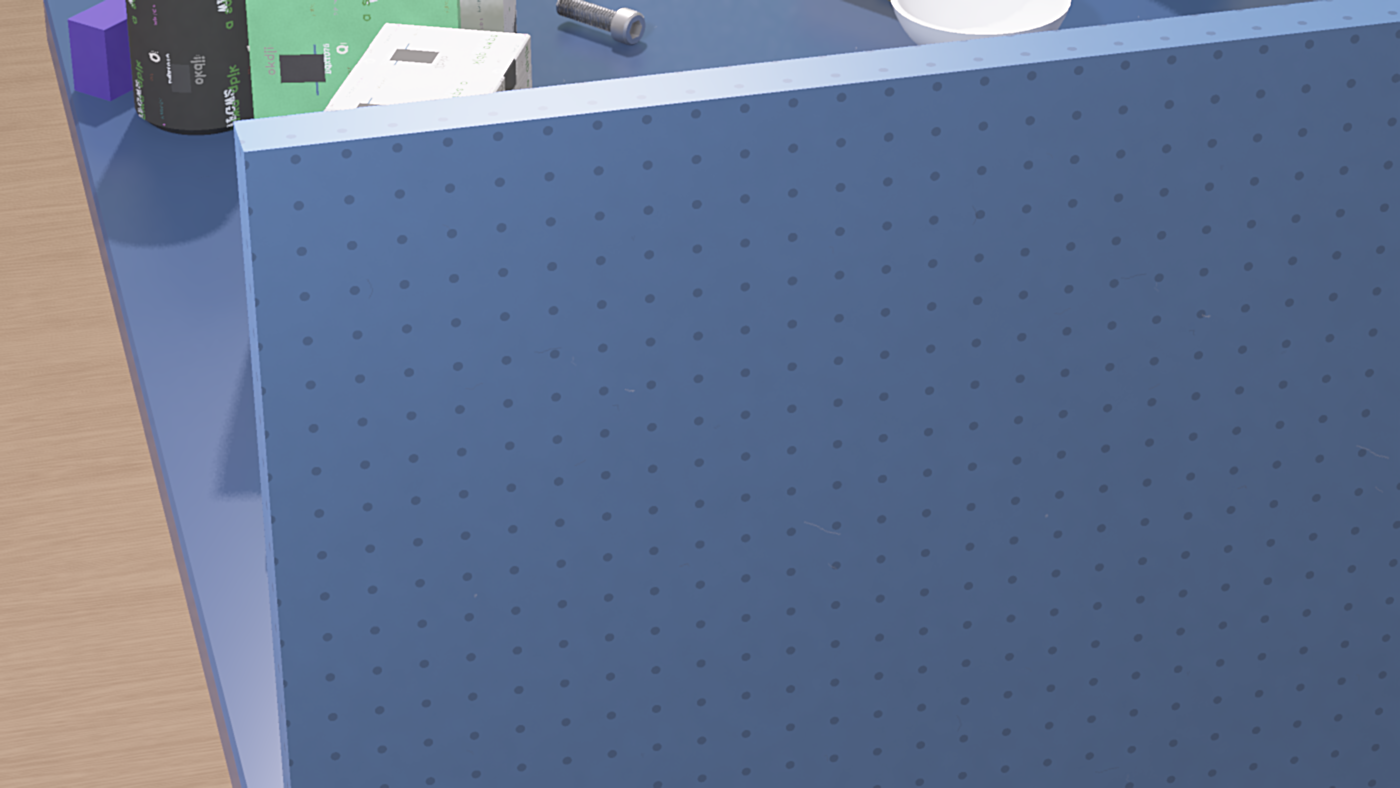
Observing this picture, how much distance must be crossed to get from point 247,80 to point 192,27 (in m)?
0.045

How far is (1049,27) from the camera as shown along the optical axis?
6.502 ft

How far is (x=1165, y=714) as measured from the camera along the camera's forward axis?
119.1 centimetres

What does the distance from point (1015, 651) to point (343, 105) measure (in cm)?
52.3

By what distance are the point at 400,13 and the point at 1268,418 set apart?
0.674m

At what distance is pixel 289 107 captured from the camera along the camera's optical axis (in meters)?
1.738

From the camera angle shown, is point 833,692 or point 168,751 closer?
point 833,692

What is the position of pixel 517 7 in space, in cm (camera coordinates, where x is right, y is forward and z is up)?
(-10.1, 208.2, 21.5)

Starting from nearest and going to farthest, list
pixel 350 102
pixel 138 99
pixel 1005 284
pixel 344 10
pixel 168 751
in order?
1. pixel 1005 284
2. pixel 350 102
3. pixel 344 10
4. pixel 138 99
5. pixel 168 751

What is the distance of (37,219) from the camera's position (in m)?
3.787

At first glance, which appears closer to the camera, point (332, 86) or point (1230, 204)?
point (1230, 204)

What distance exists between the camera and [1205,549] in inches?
45.83

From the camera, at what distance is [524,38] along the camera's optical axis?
1.639 meters

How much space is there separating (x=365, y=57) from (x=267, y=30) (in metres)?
0.112

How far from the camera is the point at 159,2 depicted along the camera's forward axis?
1.900 metres

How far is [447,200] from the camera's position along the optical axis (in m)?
1.042

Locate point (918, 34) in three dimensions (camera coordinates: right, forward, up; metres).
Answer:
(0.116, 1.987, 0.190)
